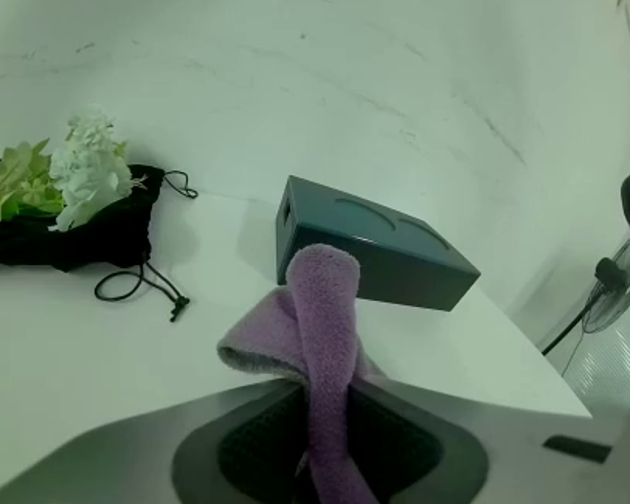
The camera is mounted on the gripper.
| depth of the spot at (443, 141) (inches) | 16.4 |
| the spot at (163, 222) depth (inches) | 9.6 |
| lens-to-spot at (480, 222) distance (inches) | 23.9 |
